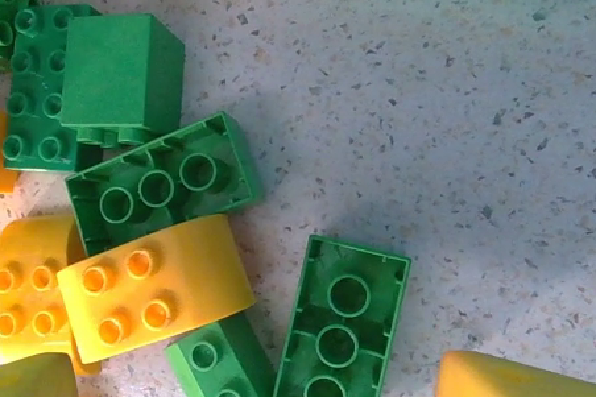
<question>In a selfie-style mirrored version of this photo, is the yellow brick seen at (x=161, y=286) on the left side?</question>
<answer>no</answer>
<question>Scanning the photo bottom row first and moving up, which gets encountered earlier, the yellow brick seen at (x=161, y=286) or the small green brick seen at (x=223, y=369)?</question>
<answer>the small green brick</answer>
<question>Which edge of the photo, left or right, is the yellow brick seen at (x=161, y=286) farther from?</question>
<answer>right</answer>
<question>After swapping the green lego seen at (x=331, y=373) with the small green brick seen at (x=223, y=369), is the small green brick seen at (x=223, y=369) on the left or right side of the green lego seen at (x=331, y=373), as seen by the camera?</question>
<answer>right</answer>
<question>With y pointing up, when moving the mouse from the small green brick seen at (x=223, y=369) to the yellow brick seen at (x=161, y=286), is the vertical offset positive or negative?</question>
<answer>positive</answer>
